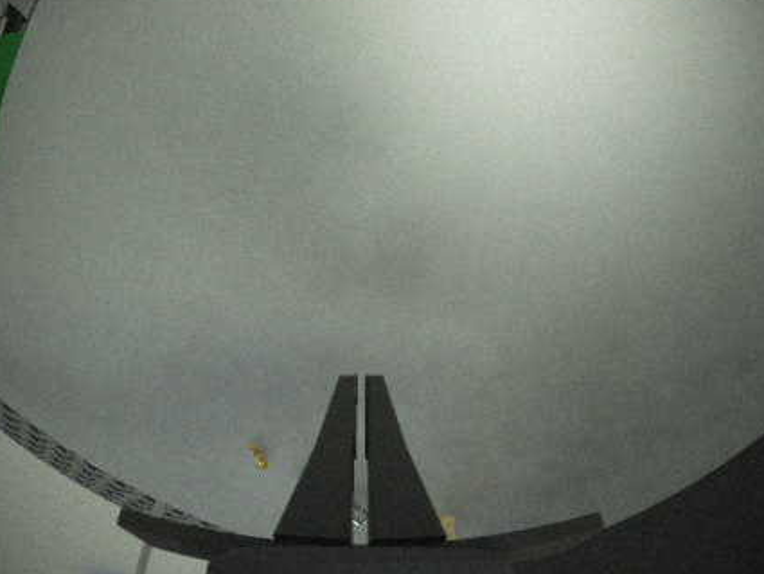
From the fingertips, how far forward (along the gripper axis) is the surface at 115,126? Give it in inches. 1.3in
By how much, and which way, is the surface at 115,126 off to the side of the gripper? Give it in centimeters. left by 8.8cm
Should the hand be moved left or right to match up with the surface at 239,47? left
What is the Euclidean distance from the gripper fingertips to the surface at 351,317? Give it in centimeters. 3.0cm
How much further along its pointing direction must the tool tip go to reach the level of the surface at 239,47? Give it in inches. 1.2in
